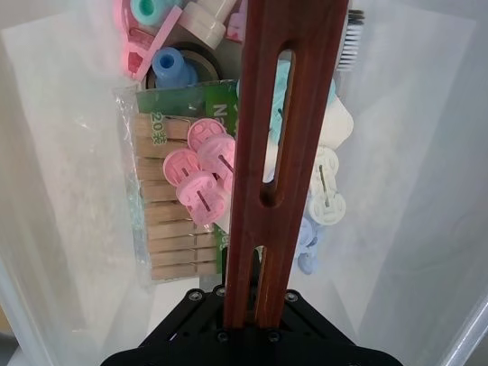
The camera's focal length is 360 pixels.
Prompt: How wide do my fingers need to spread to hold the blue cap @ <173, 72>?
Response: About 21 mm across.

